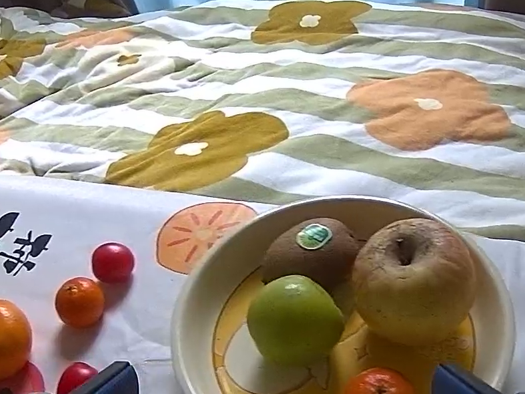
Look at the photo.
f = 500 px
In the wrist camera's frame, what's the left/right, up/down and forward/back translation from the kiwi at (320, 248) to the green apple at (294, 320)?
0.017 m left, 0.038 m down, 0.044 m back
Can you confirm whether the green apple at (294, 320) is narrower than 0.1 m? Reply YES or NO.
YES
